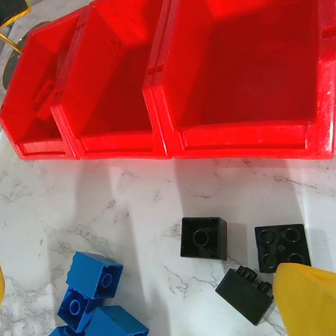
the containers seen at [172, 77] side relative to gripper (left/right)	right
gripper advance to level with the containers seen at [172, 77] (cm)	16.8
